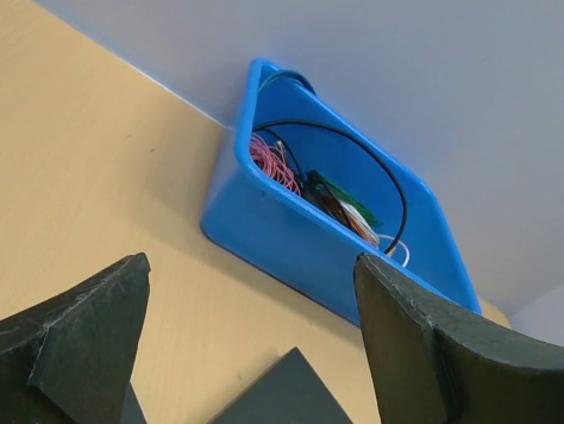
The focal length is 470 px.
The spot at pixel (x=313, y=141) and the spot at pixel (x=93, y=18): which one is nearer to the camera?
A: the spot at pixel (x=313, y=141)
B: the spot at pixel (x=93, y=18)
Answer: B: the spot at pixel (x=93, y=18)
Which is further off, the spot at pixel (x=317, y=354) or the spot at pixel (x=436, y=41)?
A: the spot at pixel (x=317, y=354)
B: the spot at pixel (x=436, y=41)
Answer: B: the spot at pixel (x=436, y=41)
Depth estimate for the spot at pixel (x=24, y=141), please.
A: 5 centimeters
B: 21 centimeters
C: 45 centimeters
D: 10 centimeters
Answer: C: 45 centimeters
